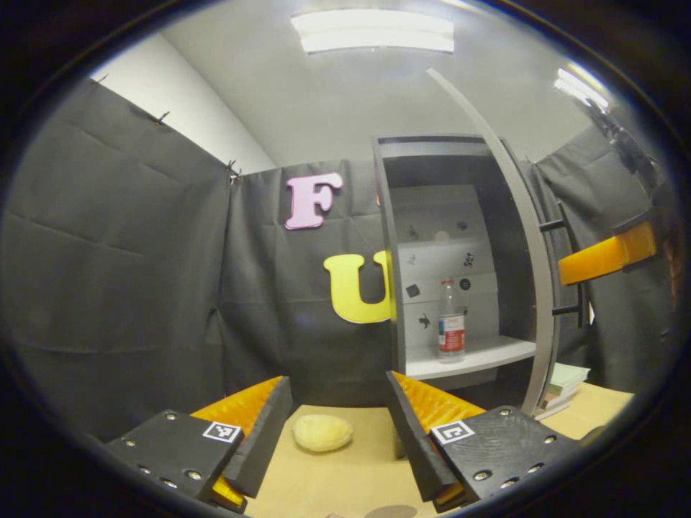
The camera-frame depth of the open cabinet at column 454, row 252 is 74.1 centimetres.
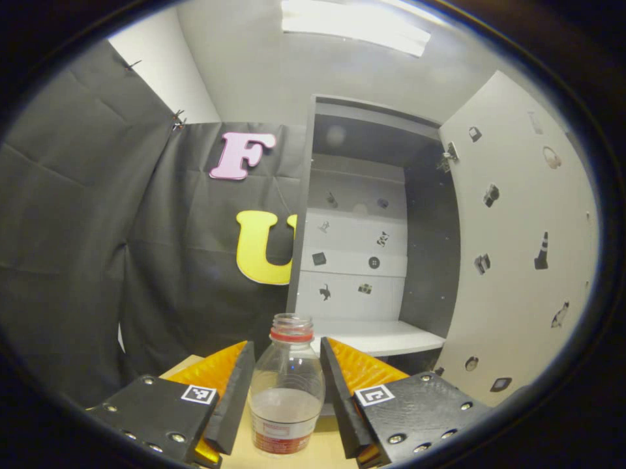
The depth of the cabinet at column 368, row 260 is 66.0 centimetres.
